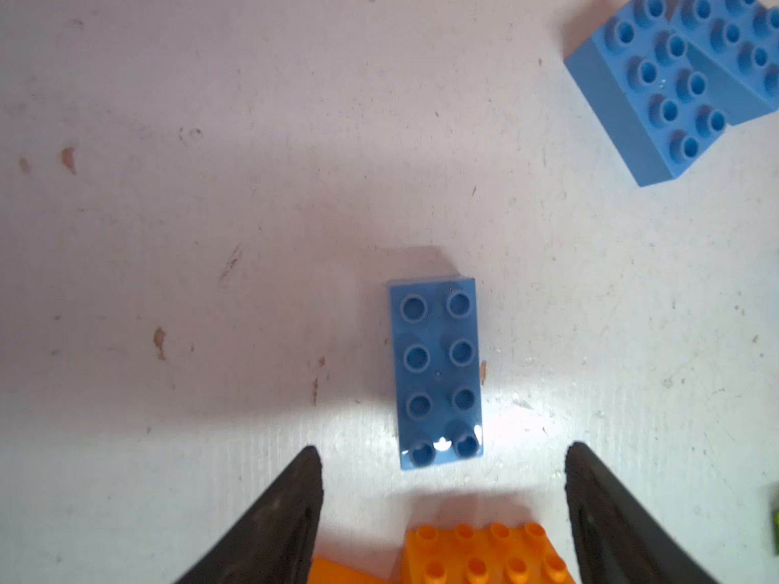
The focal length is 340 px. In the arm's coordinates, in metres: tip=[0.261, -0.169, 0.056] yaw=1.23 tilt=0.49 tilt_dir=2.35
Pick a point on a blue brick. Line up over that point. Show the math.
Blue brick: pixel (643, 88)
Spot straight below the gripper: (419, 420)
Gap right in the image ≈ 0.086 m
Gap up in the image ≈ 0.116 m
Image right, in the arm's axes = (cos(yaw), sin(yaw)) = (cos(1.23), sin(1.23)) = (0.334, 0.942)
Image up, in the arm's axes = (-sin(yaw), cos(yaw)) = (-0.942, 0.334)
Move = gap right × image right + gap up × image up = 0.086 × (0.334, 0.942) + 0.116 × (-0.942, 0.334) = (-0.081, 0.120) m
Goal = tip + move = (0.261, -0.169) + (-0.081, 0.120) = (0.180, -0.049) m
Length of the move = √((-0.081)² + 0.120²) = 0.145 m
Lined up before the move (within 0.02 m)? 0.145 ≥ 0.02, so no
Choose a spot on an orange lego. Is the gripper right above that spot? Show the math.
Orange lego: pixel (464, 555)
Spot straight below the gripper: (419, 420)
Gap right in the image ≈ 0.019 m
Gap up in the image ≈ -0.057 m
Image right, in the arm's axes = (cos(yaw), sin(yaw)) = (cos(1.23), sin(1.23)) = (0.334, 0.942)
Image up, in the arm's axes = (-sin(yaw), cos(yaw)) = (-0.942, 0.334)
Move = gap right × image right + gap up × image up = 0.019 × (0.334, 0.942) + (-0.057) × (-0.942, 0.334) = (0.060, -0.001) m
Goal = tip + move = (0.261, -0.169) + (0.060, -0.001) = (0.321, -0.170) m
Length of the move = √(0.060² + (-0.001)²) = 0.060 m
Lined up (within 0.02 m)? 0.060 ≥ 0.02, so no
